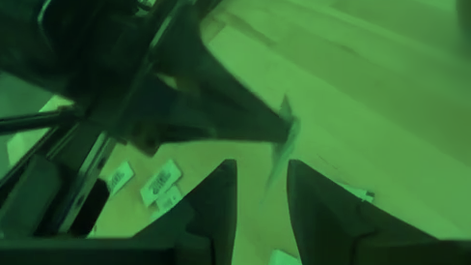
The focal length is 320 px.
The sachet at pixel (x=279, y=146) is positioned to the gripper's right.
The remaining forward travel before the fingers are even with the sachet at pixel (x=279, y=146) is 5.4 centimeters.
